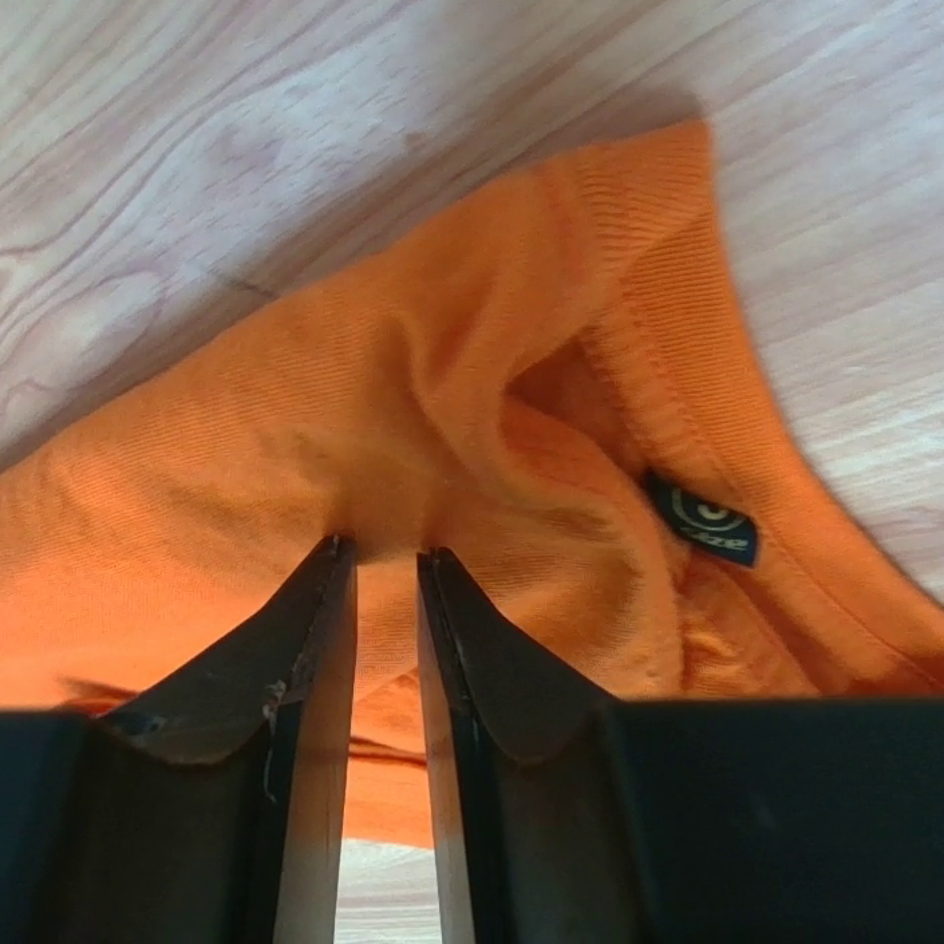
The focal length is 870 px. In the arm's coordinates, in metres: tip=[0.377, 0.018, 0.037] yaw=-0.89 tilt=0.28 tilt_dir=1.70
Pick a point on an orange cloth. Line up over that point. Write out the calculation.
Orange cloth: at (446, 403)
Where the gripper would land: (387, 540)
Offset right in the image ~ 0.009 m
Offset up in the image ~ 0.032 m
Image right, in the arm's axes = (cos(yaw), sin(yaw)) = (cos(-0.89), sin(-0.89)) = (0.629, -0.777)
Image up, in the arm's axes = (-sin(yaw), cos(yaw)) = (0.777, 0.629)
Move = offset right * image right + offset up * image up = 0.009 * (0.629, -0.777) + 0.032 * (0.777, 0.629) = (0.031, 0.013) m
New position = tip + move = (0.377, 0.018) + (0.031, 0.013) = (0.408, 0.031) m
Distance to move = sqrt(0.031**2 + 0.013**2) = 0.034 m
Lined up to begin with (within 0.02 m)? 0.034 >= 0.02, so no
